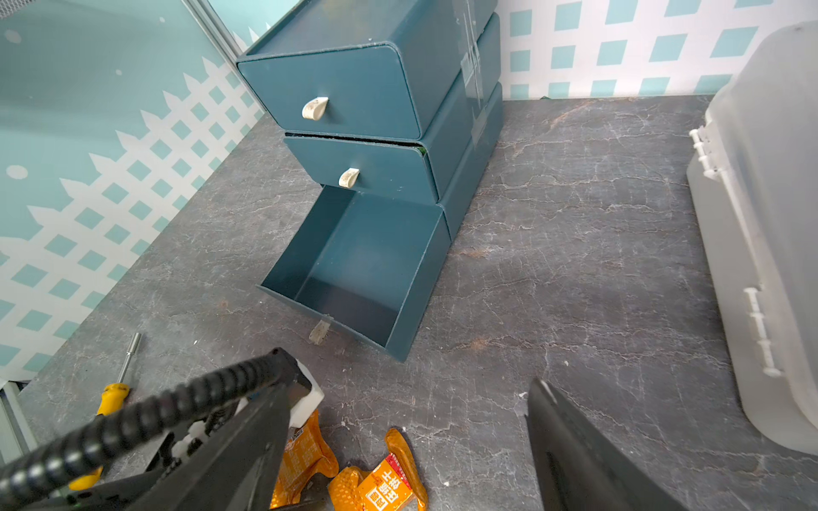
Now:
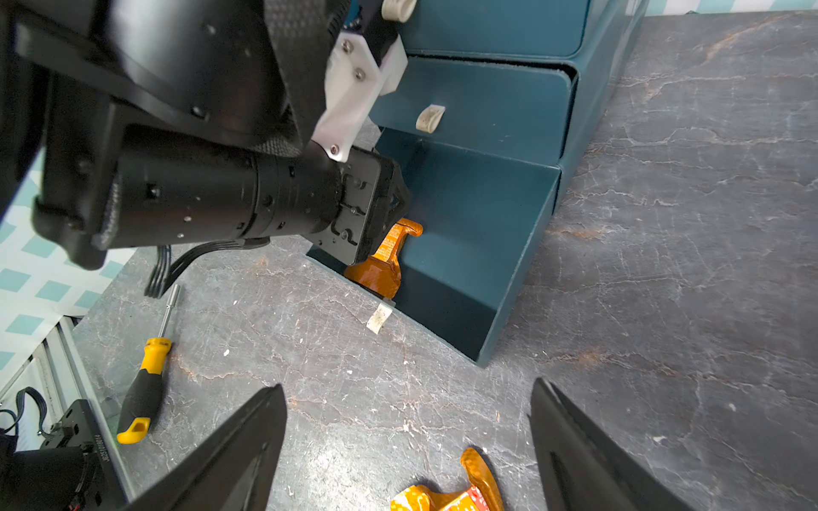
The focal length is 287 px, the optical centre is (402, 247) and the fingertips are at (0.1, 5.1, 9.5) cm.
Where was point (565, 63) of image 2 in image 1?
[417, 143]
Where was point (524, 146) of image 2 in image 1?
[412, 193]
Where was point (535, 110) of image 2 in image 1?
[410, 170]
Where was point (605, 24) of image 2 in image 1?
[443, 115]
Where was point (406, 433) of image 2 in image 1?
[343, 428]
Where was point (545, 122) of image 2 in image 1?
[417, 178]
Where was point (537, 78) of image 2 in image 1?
[404, 152]
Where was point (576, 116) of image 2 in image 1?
[441, 173]
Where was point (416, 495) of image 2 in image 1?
[349, 473]
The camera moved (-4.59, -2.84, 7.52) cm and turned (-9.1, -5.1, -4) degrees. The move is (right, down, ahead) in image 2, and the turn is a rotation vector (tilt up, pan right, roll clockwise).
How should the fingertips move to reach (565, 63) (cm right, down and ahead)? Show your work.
In image 1: (417, 143)
Lens distortion: small
Corrected for the turn = (417, 143) rotated by (9.1, 5.1, 4) degrees = (455, 89)
Shift in x = 455 - 565 = -110 px
Pixels from centre = 455 - 402 = 53 px
Depth = (focal length * move right - pixels from centre * move ahead) / shift = (287 * (-4.59) - 53 * 7.52) / (-110) = (-1317.33 - 398.56) / (-110) = -1715.89 / (-110) = 15.6 cm
Right of the camera: about 8.9 cm
Down from the camera: about -9.3 cm
Offset = (right, down, depth) - fingertips = (8.9, -9.3, 15.6) - (0.1, 5.1, 9.5) = (8.8, -14.4, 6.1) cm
Is that point where the fingertips would close? no
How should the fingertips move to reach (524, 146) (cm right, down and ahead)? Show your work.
In image 1: (412, 193)
Lens distortion: small
Corrected for the turn = (412, 193) rotated by (9.1, 5.1, 4) degrees = (444, 145)
Shift in x = 444 - 524 = -80 px
Pixels from centre = 444 - 402 = 42 px
Depth = (focal length * move right - pixels from centre * move ahead) / shift = (287 * (-4.59) - 42 * 7.52) / (-80) = (-1317.33 - 315.84) / (-80) = -1633.17 / (-80) = 20.4 cm
Right of the camera: about 8.7 cm
Down from the camera: about -6.8 cm
Offset = (right, down, depth) - fingertips = (8.7, -6.8, 20.4) - (0.1, 5.1, 9.5) = (8.6, -11.9, 10.9) cm
Is that point where the fingertips would close? no
